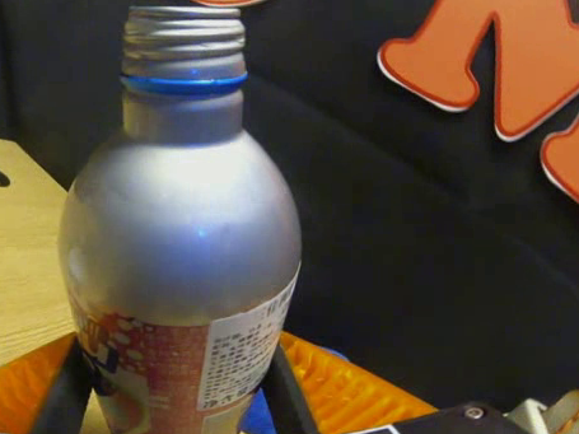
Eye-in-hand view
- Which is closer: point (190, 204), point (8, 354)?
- point (190, 204)
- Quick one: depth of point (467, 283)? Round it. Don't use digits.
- forty-six centimetres
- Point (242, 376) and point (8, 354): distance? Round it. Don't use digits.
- twenty-seven centimetres
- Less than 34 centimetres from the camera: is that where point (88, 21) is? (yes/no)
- no
